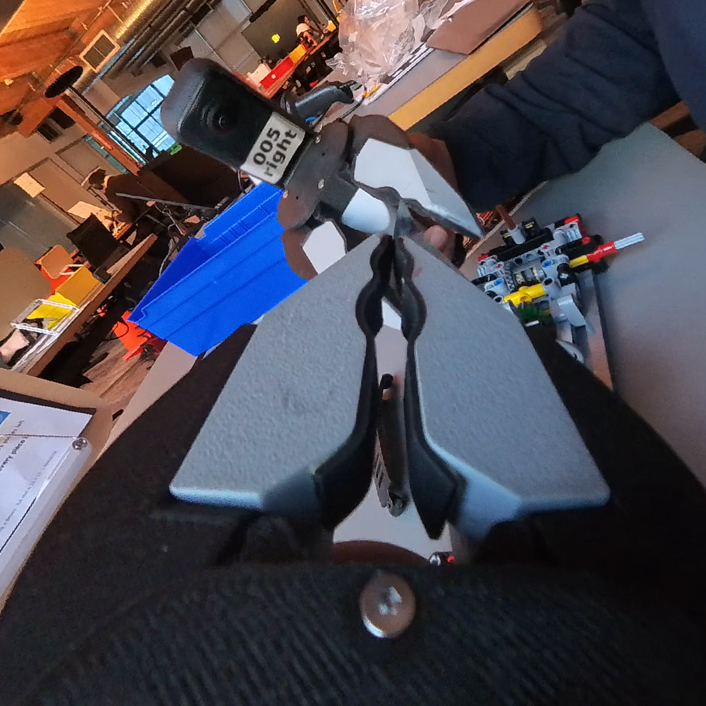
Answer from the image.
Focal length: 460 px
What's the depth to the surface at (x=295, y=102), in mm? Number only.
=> 851
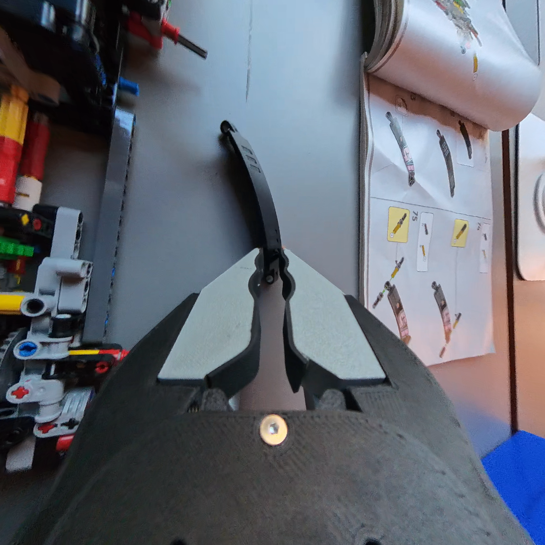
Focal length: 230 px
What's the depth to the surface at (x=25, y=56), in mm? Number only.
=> 83
